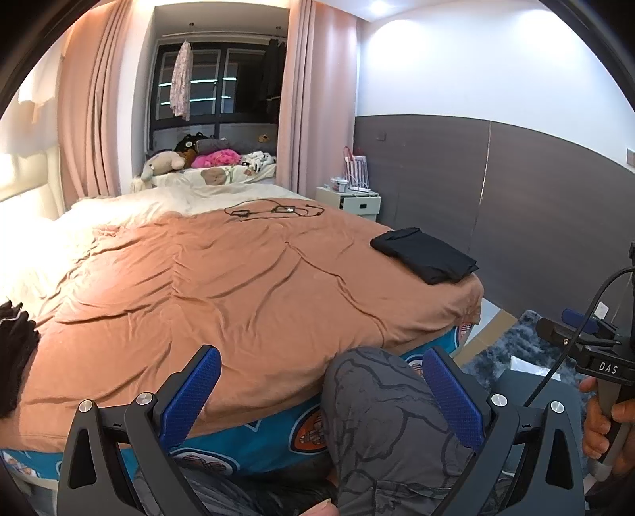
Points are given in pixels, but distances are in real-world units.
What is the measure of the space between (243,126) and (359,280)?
7.989 ft

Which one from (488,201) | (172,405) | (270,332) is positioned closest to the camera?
(172,405)

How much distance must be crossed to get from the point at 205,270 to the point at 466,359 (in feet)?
3.546

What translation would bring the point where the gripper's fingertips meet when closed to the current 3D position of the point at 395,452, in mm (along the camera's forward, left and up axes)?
(70, -81, -151)

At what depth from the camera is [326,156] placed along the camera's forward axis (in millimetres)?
1870

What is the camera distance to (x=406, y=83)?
4.492 ft

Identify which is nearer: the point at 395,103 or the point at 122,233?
the point at 122,233

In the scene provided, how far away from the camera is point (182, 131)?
6.227ft

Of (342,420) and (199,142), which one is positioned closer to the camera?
(342,420)

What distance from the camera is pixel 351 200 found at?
5.722 ft

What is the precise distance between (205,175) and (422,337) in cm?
175.2

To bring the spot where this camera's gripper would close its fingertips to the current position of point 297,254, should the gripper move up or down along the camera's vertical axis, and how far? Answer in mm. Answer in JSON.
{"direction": "up", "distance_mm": 96}

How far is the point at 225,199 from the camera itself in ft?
4.280

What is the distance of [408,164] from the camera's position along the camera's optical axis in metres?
1.591

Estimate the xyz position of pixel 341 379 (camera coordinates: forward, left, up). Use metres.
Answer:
(0.308, -0.031, -0.139)

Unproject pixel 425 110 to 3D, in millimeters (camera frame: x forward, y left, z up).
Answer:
(1338, -761, 1168)

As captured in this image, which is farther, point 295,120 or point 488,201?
point 295,120

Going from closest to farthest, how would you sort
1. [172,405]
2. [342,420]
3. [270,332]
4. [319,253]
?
[172,405] → [342,420] → [270,332] → [319,253]

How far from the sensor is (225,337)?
0.407 metres

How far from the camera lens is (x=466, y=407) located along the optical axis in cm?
7.2

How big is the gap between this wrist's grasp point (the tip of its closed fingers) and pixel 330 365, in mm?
246

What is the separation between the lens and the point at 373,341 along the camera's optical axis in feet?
1.391

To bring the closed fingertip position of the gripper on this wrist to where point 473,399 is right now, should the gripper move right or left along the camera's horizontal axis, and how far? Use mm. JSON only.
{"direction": "right", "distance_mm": 59}

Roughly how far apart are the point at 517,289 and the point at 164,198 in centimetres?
205.7

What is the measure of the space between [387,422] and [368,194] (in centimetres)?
180.5

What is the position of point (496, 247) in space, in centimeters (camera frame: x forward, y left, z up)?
(118.6, -106.6, 16.5)

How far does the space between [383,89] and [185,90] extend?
5.393 ft
